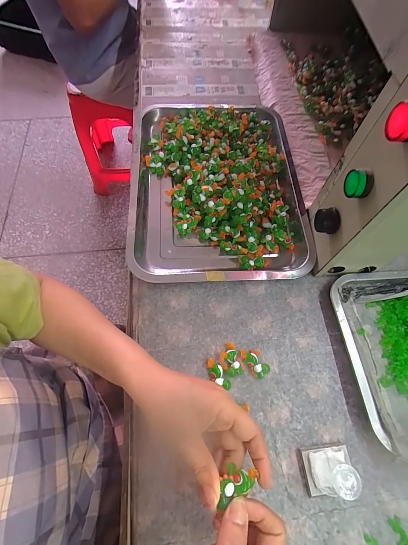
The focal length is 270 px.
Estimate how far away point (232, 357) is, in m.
0.323
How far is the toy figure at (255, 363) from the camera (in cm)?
32.9
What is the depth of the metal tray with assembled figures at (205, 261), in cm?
43.1
